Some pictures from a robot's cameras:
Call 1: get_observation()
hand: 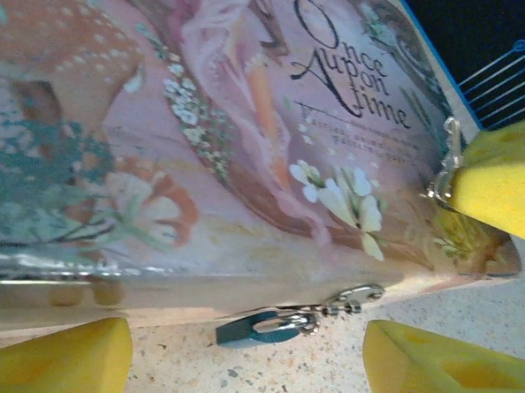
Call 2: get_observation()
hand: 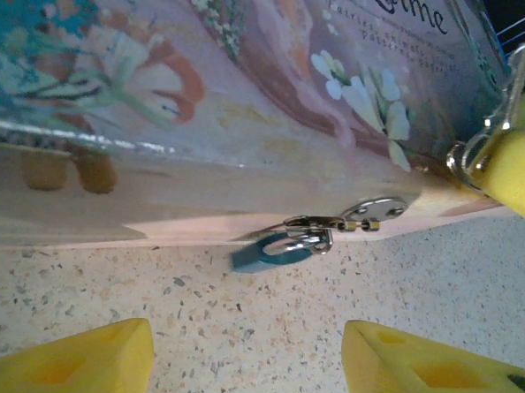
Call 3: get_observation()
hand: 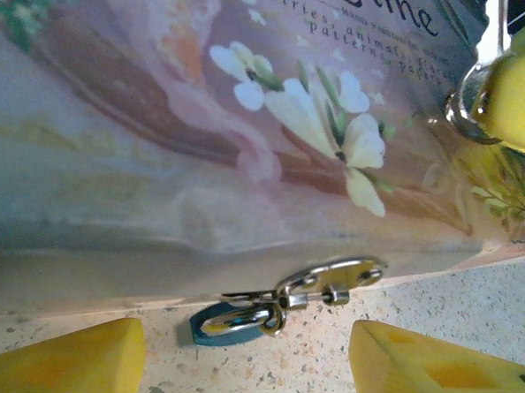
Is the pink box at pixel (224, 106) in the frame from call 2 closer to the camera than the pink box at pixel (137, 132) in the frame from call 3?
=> Nope.
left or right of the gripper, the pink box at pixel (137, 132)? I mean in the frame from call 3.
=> Left.
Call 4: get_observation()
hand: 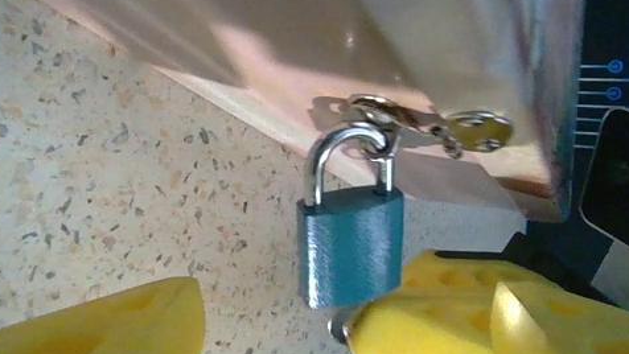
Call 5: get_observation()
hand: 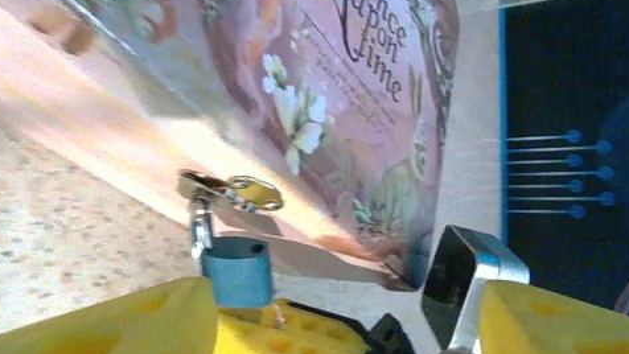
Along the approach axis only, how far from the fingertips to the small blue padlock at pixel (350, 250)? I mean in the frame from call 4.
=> About 1.7cm.
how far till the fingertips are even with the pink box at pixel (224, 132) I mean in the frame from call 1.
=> About 1.3cm.
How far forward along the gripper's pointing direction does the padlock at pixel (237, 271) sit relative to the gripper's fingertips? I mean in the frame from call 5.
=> About 6.4cm.
